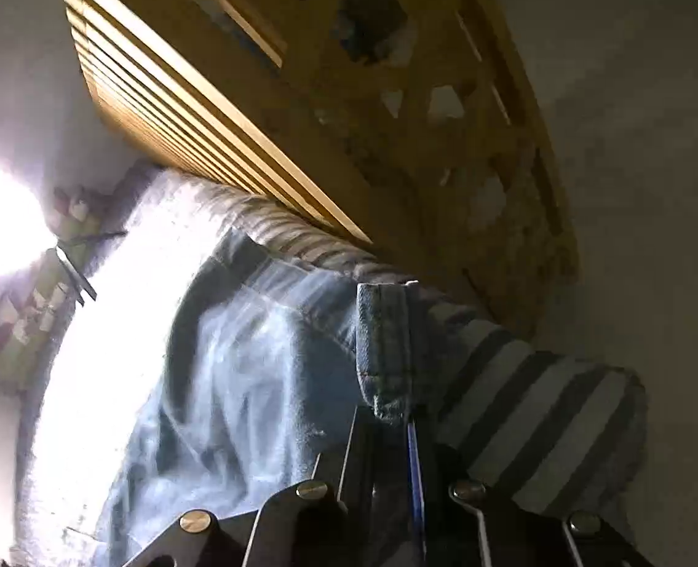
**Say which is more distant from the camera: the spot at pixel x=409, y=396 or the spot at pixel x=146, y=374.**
spot at pixel x=146, y=374

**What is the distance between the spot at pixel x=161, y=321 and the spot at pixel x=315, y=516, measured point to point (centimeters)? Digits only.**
40.0

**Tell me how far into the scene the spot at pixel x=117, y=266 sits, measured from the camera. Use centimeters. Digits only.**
69.3

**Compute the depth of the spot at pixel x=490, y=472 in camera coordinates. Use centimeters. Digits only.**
10.9

